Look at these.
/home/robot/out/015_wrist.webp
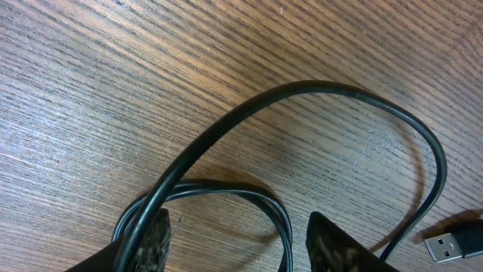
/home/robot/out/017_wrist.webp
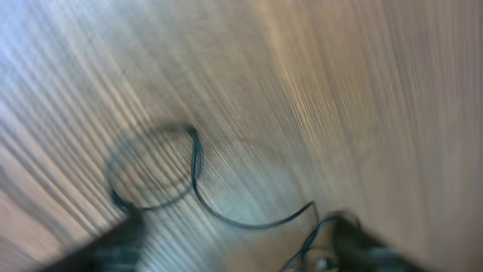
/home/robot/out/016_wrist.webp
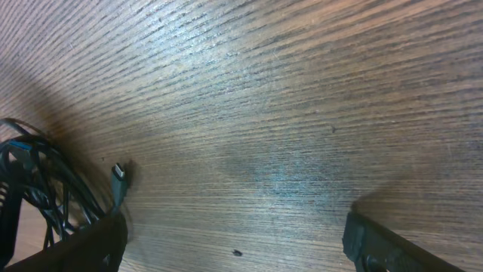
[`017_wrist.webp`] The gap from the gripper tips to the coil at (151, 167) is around 14.8 centimetres.
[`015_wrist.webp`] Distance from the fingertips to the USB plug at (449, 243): 11.7 centimetres.
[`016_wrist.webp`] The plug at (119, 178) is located 10.1 centimetres from the end effector's fingertips.
